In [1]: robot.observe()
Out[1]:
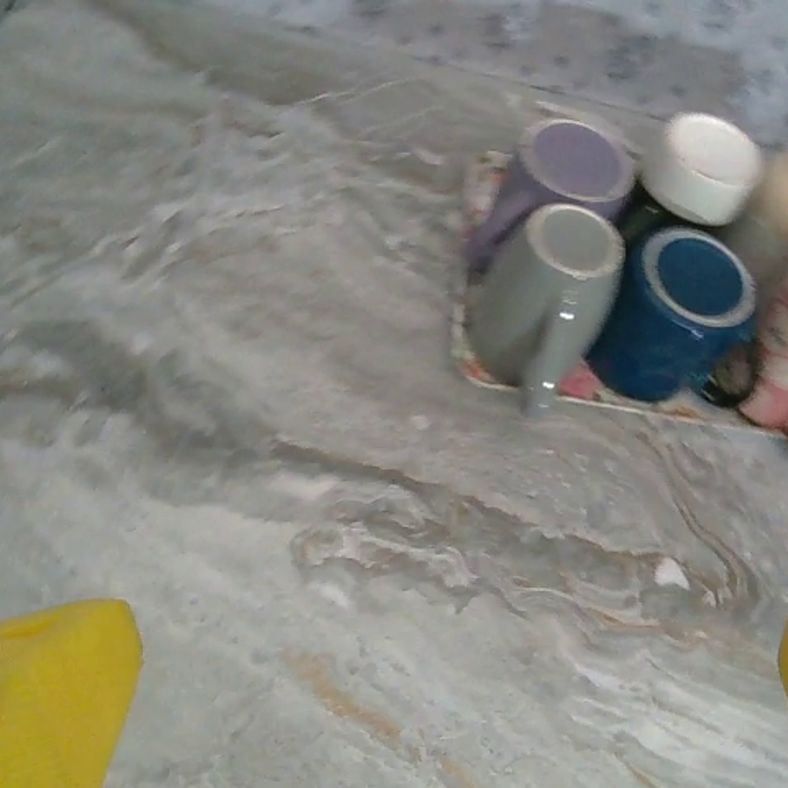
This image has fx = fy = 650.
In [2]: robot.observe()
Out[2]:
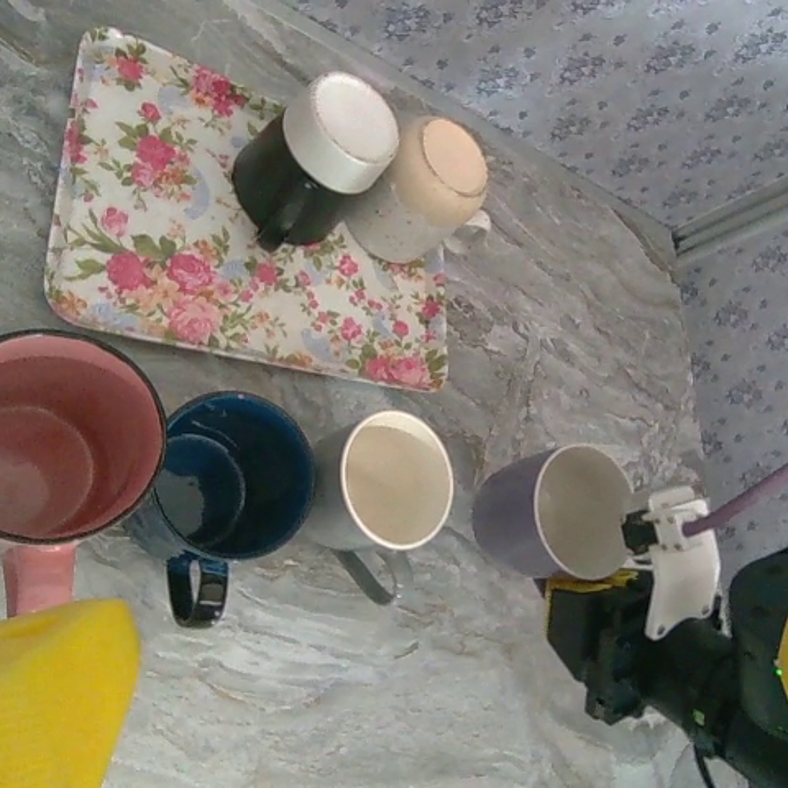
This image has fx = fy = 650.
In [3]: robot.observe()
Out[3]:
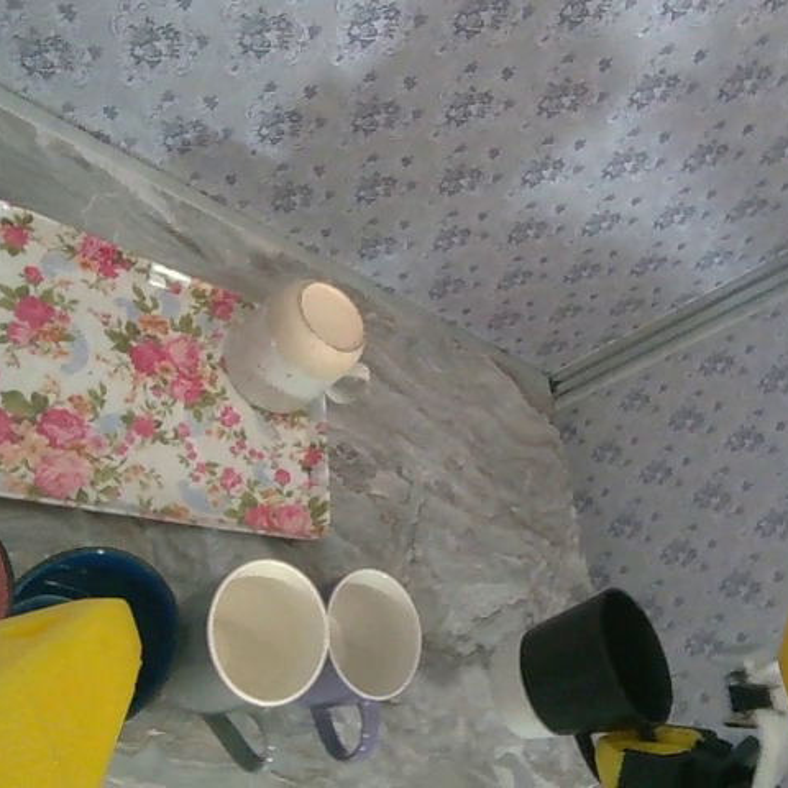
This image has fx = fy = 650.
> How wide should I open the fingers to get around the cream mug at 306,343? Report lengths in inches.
approx. 4.8 inches
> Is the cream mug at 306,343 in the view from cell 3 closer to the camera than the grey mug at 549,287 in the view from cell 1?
nope
